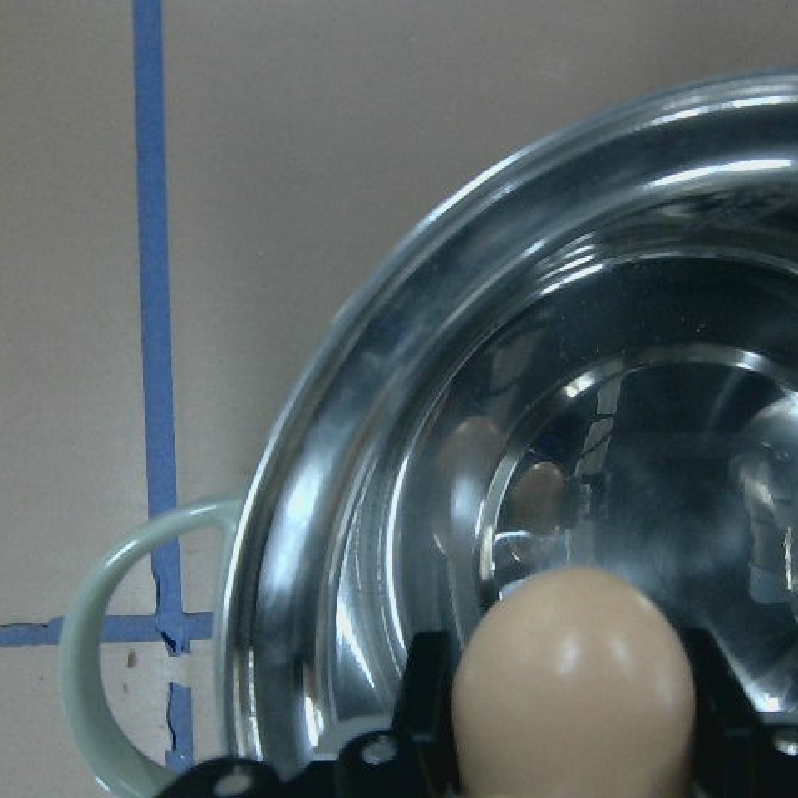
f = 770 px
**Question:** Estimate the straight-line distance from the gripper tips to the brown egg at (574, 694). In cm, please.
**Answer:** 2.2

